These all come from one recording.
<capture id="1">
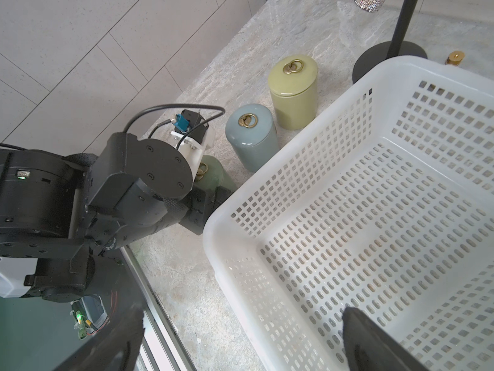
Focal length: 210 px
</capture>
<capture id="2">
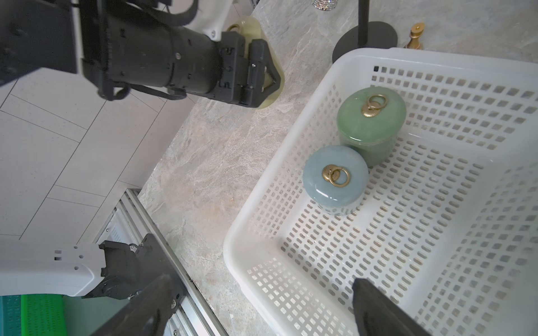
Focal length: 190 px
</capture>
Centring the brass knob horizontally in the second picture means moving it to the left.
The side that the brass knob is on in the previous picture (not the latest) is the right.
